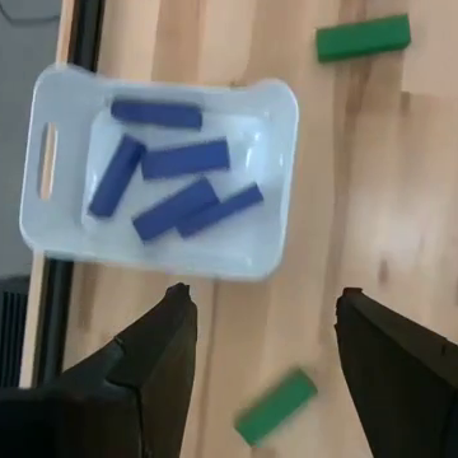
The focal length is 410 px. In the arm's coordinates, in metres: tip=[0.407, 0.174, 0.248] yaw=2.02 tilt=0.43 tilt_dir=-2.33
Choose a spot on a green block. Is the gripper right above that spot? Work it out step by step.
Green block: pixel (381, 36)
Spot straight below the gripper: (289, 268)
Gap right in the image ≈ 0.077 m
Gap up in the image ≈ 0.189 m
Image right, in the arm's axes = (cos(yaw), sin(yaw)) = (cos(2.02), sin(2.02)) = (-0.434, 0.901)
Image up, in the arm's axes = (-sin(yaw), cos(yaw)) = (-0.901, -0.434)
Move = gap right · image right + gap up · image up = 0.077 · (-0.434, 0.901) + 0.189 · (-0.901, -0.434) = (-0.204, -0.013) m
Goal = tip + move = (0.407, 0.174) + (-0.204, -0.013) = (0.203, 0.161) m
Length of the move = √((-0.204)² + (-0.013)²) = 0.204 m
Lined up (within 0.02 m)? 0.204 ≥ 0.02, so no
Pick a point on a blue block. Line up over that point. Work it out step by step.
Blue block: pixel (196, 158)
Spot straight below the gripper: (289, 268)
Gap right in the image ≈ -0.077 m
Gap up in the image ≈ 0.095 m
Image right, in the arm's axes = (cos(yaw), sin(yaw)) = (cos(2.02), sin(2.02)) = (-0.434, 0.901)
Image up, in the arm's axes = (-sin(yaw), cos(yaw)) = (-0.901, -0.434)
Move = gap right · image right + gap up · image up = -0.077 · (-0.434, 0.901) + 0.095 · (-0.901, -0.434) = (-0.052, -0.111) m
Goal = tip + move = (0.407, 0.174) + (-0.052, -0.111) = (0.355, 0.063) m
Length of the move = √((-0.052)² + (-0.111)²) = 0.123 m
Lined up before the move (within 0.02 m)? 0.123 ≥ 0.02, so no
